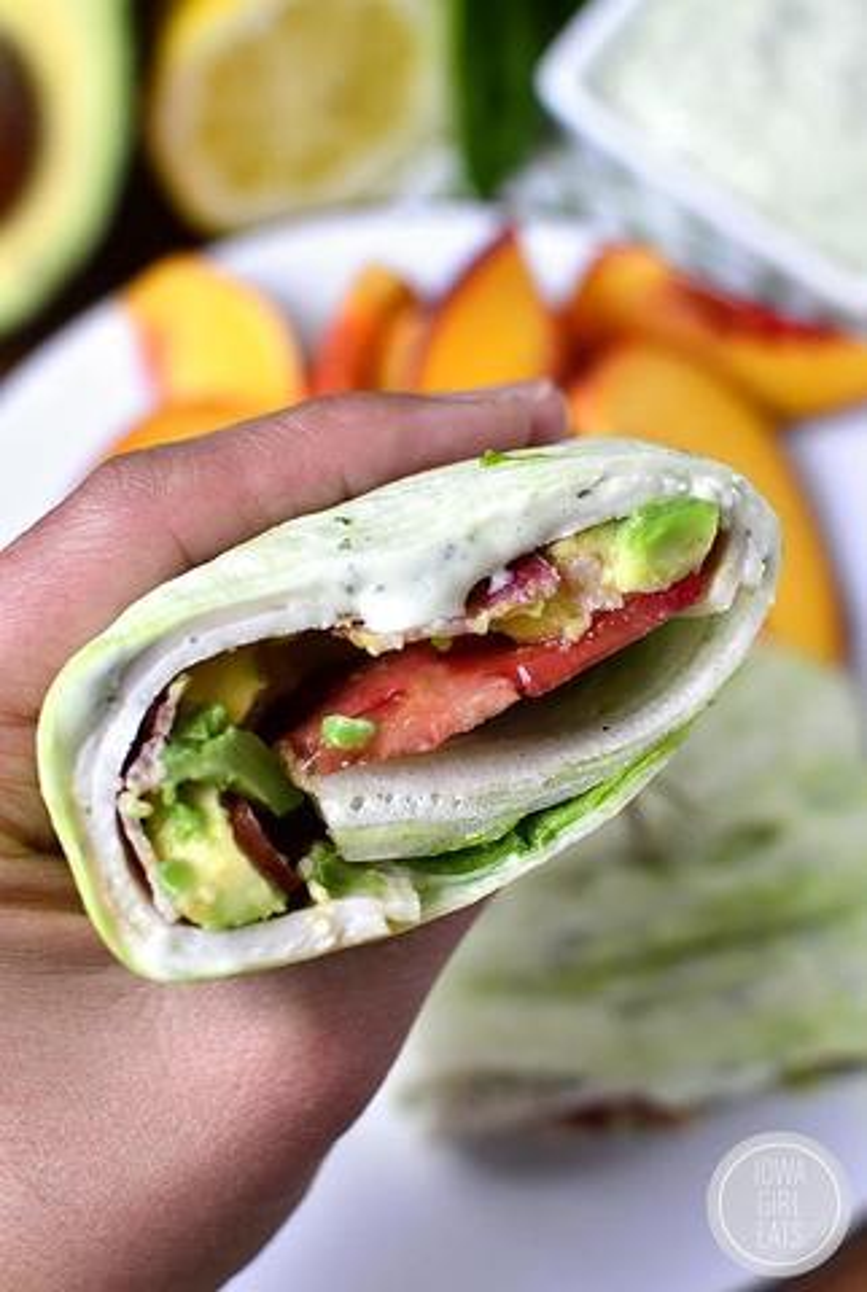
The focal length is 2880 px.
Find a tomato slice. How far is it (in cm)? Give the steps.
Pixel: (469, 685)
Endpoints: (286, 749), (706, 582)
Size in pixels = √((706 − 286)² + (749 − 582)²) = 452 px
Physical size ≈ 5.1 cm
Depth = focal length × physical size ÷ size in pixels = 2880 × 5.1 ÷ 452 = 32.5 cm
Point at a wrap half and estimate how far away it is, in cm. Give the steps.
Pixel: (399, 701)
Endpoints: (71, 862), (771, 512)
Size in pixels = √((771 − 71)² + (862 − 512)²) = 783 px
Physical size ≈ 8.8 cm
Depth = focal length × physical size ÷ size in pixels = 2880 × 8.8 ÷ 783 = 32.4 cm
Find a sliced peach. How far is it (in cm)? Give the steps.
Pixel: (731, 440)
Endpoints: (617, 348), (844, 652)
Size in pixels = √((844 − 617)² + (652 − 348)²) = 379 px
Physical size ≈ 6.7 cm
Depth = focal length × physical size ÷ size in pixels = 2880 × 6.7 ÷ 379 = 50.9 cm
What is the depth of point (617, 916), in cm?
48.0
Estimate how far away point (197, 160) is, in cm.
55.8
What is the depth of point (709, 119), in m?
0.54
